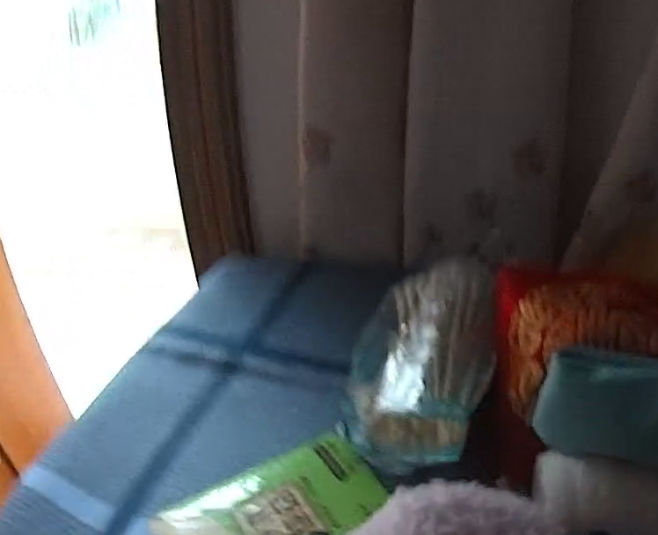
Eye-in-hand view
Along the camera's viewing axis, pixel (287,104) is 321 mm out.
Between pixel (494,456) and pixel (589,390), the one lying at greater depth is pixel (494,456).
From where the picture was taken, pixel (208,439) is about 199 mm away.
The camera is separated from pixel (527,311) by 171 mm.
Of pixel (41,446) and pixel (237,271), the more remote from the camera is pixel (41,446).
